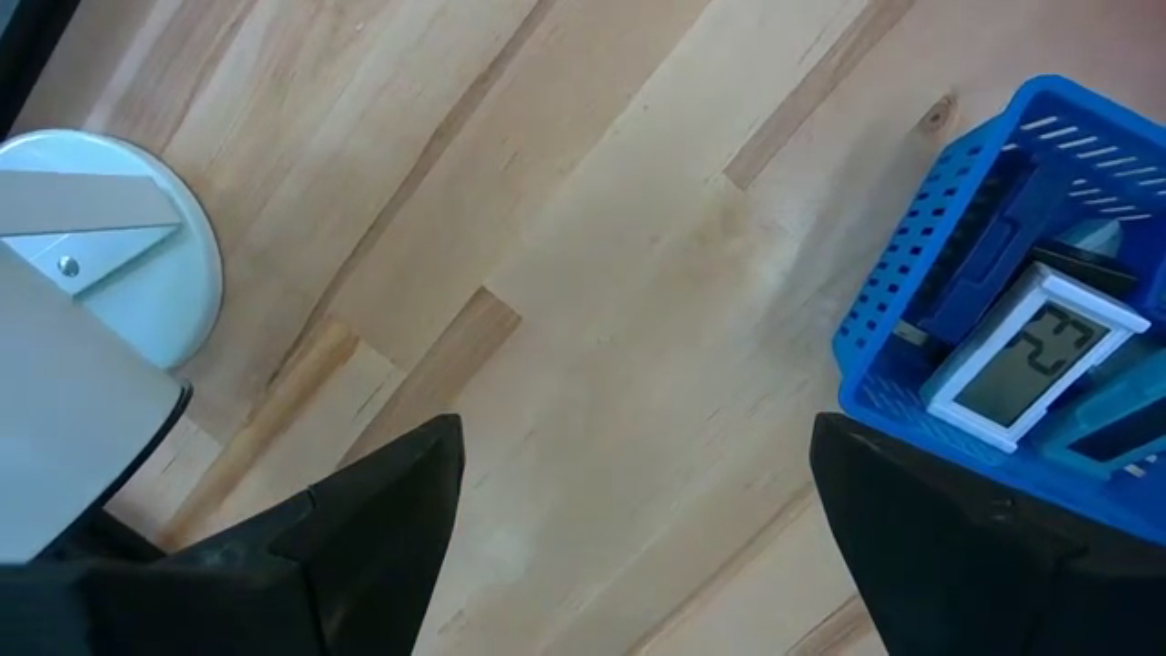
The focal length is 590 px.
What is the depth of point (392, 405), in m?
0.26
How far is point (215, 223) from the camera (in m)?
0.24
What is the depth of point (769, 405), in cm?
25.2
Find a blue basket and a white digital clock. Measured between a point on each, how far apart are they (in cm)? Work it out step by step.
Blue basket: at (1112, 146), depth ≈ 17.8 cm
White digital clock: at (1053, 327), depth ≈ 19.7 cm
Offset across the image ≈ 5.5 cm
Depth offset = 19.7 − 17.8 = 1.9 cm
Straight-line distance = √(offset across the image² + depth offset²) = √(5.5² + 1.9²) = 5.8 cm
